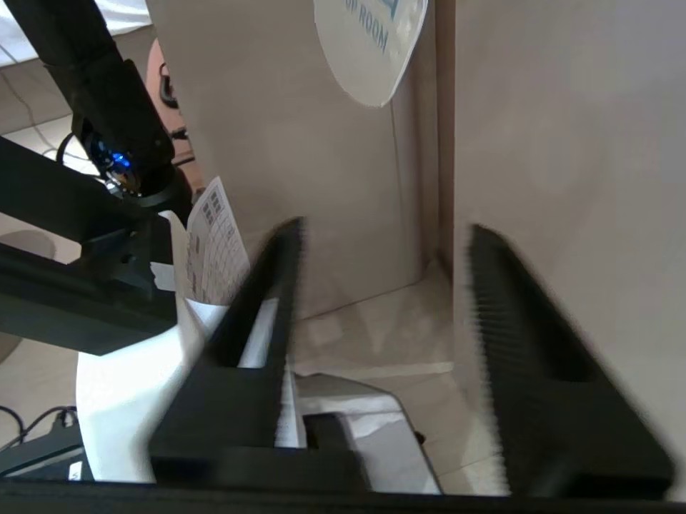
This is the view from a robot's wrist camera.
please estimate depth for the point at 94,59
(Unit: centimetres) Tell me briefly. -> Approximately 41.6 cm.
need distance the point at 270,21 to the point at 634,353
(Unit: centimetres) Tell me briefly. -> Looks like 65.9 cm.
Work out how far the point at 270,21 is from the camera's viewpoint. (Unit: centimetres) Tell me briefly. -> Approximately 71.2 cm.
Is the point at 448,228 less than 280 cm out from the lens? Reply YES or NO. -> YES
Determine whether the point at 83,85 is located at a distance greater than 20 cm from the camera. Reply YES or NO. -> YES
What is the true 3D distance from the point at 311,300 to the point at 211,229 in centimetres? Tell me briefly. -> Around 82.7 cm, point to point.
